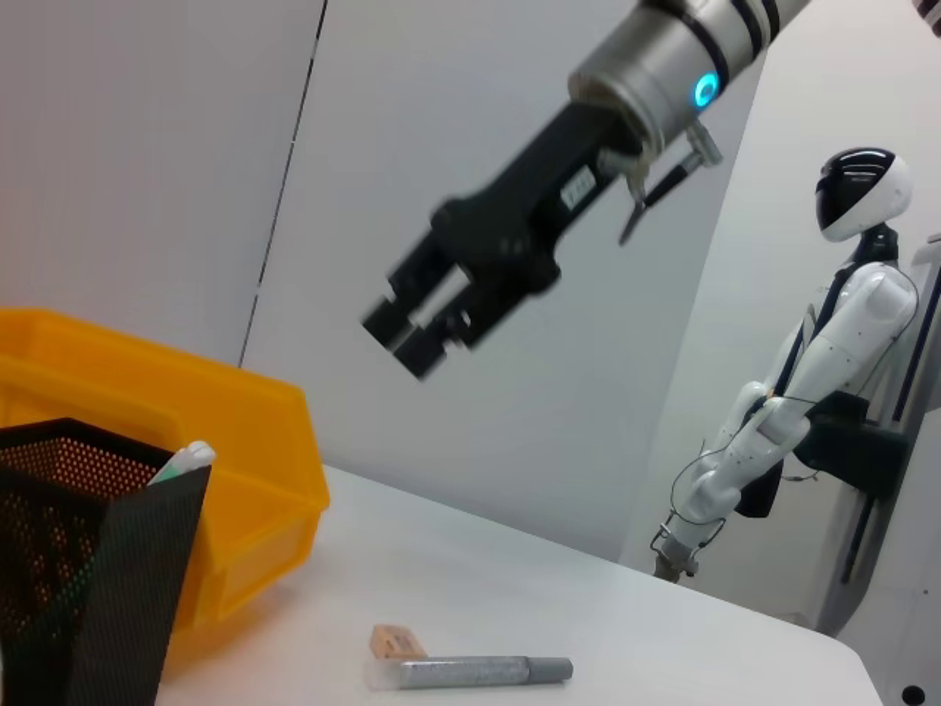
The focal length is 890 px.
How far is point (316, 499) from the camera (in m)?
0.53
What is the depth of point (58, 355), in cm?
55.2
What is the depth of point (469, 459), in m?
0.83
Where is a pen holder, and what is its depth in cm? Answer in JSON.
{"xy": [88, 559], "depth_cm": 30.8}
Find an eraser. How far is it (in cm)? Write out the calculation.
Location: (399, 642)
Endpoints: (369, 642), (418, 642)
Span in pixels = 418 - 369 = 49 px
True span ~ 2.7 cm
Distance = focal length * true span / span in pixels = 890 * 2.7 / 49 = 49.0 cm
